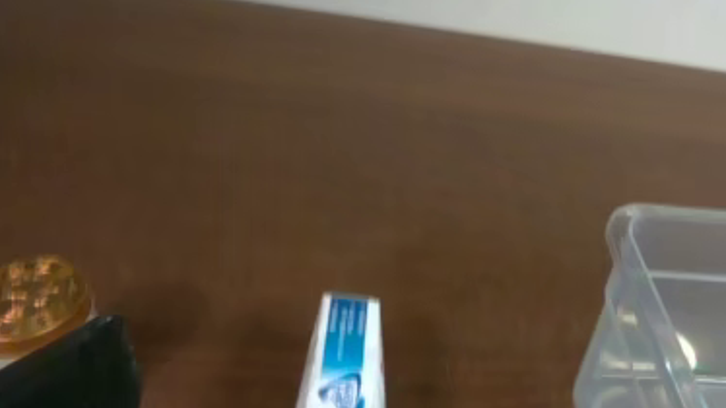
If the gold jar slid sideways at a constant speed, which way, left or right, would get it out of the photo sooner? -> left
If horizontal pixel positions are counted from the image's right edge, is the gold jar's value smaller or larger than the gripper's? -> larger
